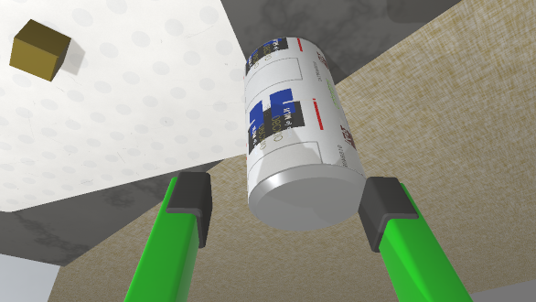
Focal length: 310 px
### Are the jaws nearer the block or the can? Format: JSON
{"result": "can"}

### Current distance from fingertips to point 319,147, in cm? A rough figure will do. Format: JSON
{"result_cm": 6}

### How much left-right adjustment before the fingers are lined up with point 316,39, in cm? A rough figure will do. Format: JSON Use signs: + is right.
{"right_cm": 3}

